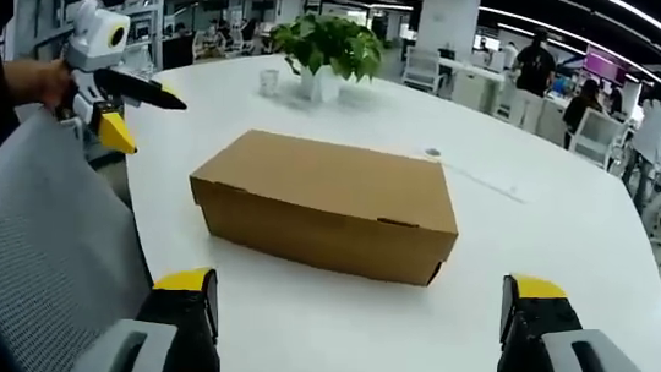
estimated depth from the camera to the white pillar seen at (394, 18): 548.8 centimeters
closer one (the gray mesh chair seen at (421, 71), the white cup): the white cup
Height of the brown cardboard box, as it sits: 9.6 centimeters
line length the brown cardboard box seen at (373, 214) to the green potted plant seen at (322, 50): 62.0 centimeters
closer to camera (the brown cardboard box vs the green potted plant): the brown cardboard box
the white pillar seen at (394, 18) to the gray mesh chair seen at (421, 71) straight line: 307.2 centimeters
